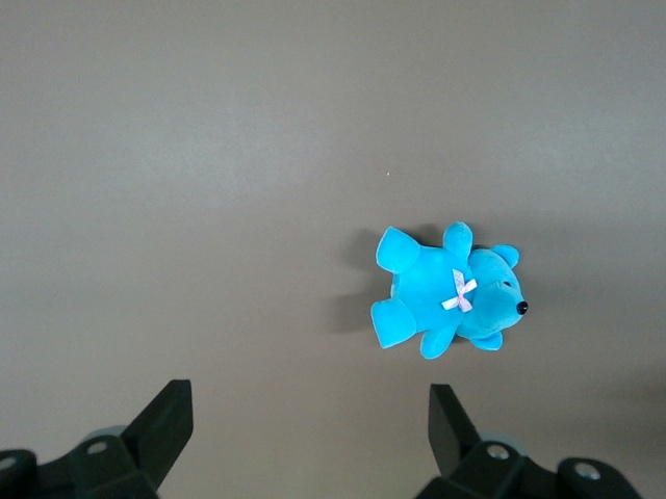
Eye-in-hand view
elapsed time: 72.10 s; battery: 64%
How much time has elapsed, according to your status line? 72.10 s
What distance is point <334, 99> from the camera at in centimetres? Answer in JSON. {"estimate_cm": 51.1}
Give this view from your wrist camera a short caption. A blue stuffed animal lies on a grey surface beyond an open black gripper.
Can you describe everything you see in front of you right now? A bright plush toy with a small ribbon bow lies on a plain, smooth grey surface. Two dark gripper fingers reach in from the bottom corners of the view. The rest of the surface is mostly bare, with soft light and shadows on it.
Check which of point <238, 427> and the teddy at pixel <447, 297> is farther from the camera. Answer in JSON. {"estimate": "point <238, 427>"}
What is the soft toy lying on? The soft toy is lying on a plain grey surface.
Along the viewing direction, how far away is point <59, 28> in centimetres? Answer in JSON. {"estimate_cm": 50.8}
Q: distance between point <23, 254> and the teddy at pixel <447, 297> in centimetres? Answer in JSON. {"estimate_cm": 58.6}
